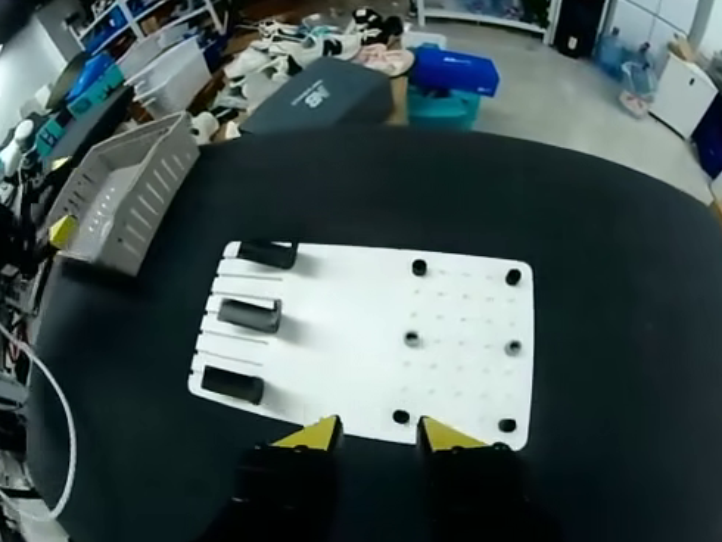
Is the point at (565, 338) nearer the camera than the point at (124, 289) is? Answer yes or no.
Yes.
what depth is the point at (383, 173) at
About 326 mm.
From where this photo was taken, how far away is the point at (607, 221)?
About 258 mm.
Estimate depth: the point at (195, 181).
About 390 mm.
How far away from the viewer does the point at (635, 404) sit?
About 175 mm.
